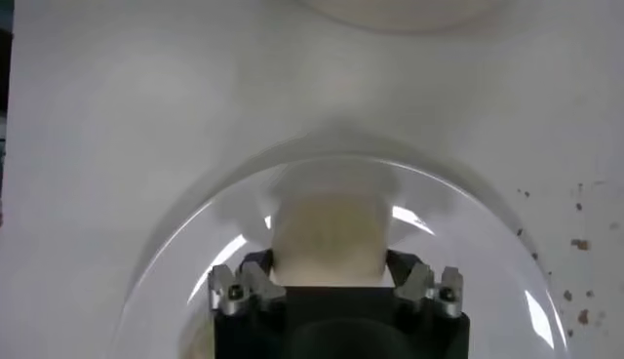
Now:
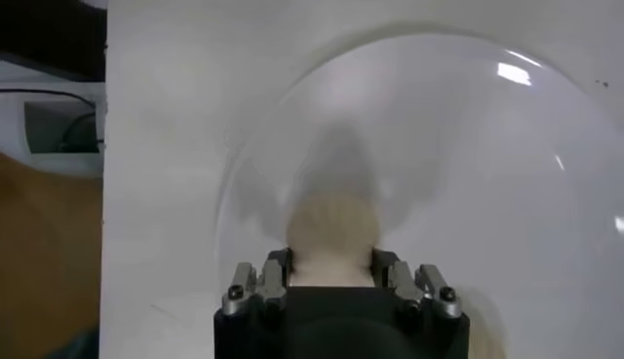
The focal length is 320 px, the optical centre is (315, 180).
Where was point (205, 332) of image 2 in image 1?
out of view
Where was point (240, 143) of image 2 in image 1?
[147, 258]
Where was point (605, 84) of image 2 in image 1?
[527, 193]
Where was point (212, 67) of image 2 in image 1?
[119, 177]
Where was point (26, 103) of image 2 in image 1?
out of view
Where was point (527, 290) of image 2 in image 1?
out of view
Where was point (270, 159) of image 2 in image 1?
[172, 284]
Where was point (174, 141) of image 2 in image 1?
[76, 256]
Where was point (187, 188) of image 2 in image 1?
[89, 307]
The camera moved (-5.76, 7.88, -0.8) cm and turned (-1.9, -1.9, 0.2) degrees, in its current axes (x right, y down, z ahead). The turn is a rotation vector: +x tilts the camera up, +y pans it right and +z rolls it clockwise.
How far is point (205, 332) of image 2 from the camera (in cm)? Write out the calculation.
Same point in image 1: out of view, so can't triangulate
Estimated depth ≈ 24.4 cm
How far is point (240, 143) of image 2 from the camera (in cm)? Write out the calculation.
Same point in image 1: (147, 258)
Lens distortion: small
With the camera's turn undone = (147, 258) rotated by (1.9, 1.9, -0.2) degrees = (162, 246)
Parallax in y = 246 − 143 = 103 px
Pixels from centre = 246 − 180 = 66 px
Depth = (focal length × move down − pixels from centre × move ahead) ÷ parallax = (320 × 7.88 − 66 × (-0.8)) ÷ 103 = (2521.6 − (-52.8)) ÷ 103 = 2574.4 ÷ 103 = 25.0 cm
